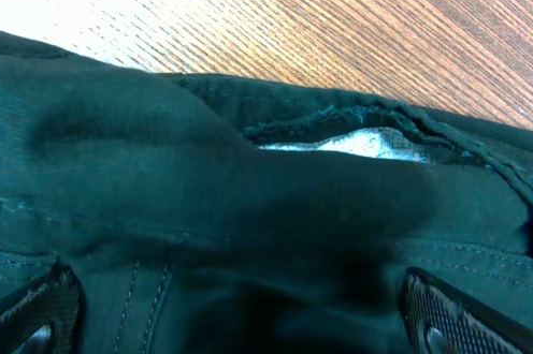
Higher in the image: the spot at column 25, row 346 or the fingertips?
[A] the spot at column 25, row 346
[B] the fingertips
B

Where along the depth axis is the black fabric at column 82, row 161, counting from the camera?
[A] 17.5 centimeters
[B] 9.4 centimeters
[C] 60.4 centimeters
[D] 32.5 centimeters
B

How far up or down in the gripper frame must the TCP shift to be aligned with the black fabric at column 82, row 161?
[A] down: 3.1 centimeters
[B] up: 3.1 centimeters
B

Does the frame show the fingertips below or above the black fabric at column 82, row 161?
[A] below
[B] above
A

